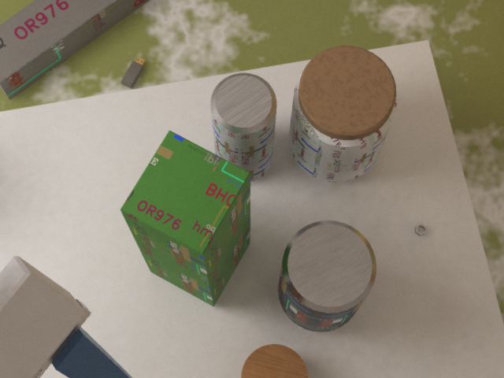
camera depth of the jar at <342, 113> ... 738 millimetres
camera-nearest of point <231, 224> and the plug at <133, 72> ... point <231, 224>
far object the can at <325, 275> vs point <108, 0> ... point <108, 0>
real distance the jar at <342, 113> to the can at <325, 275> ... 132 millimetres
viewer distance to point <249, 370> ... 764 millimetres
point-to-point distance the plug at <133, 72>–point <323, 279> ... 297 millimetres
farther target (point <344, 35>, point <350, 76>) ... point <344, 35>
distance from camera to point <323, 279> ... 710 millimetres
